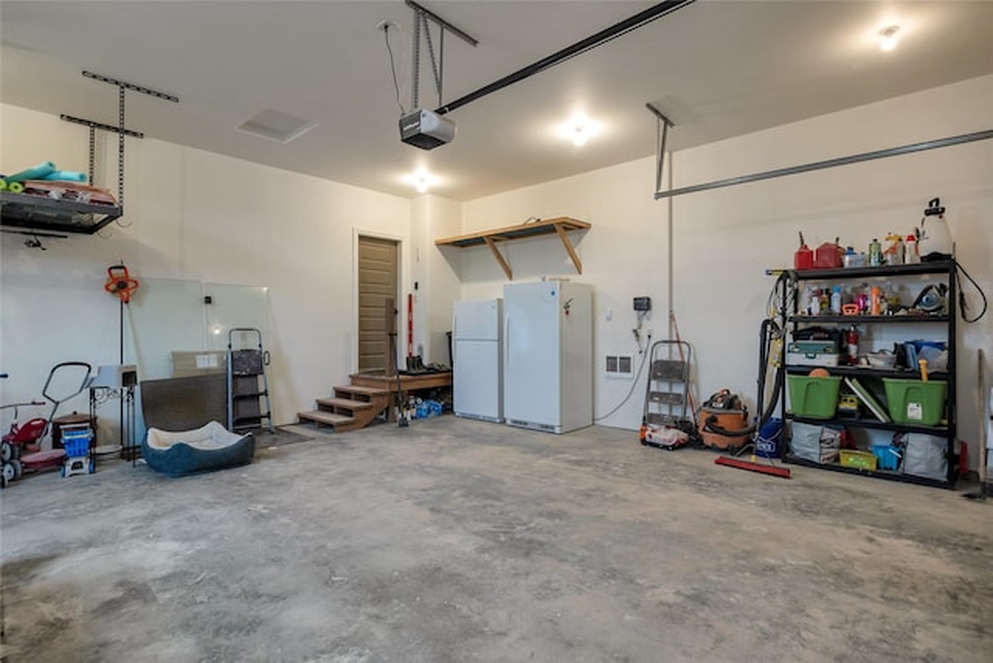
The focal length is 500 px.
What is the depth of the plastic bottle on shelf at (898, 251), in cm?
405.5
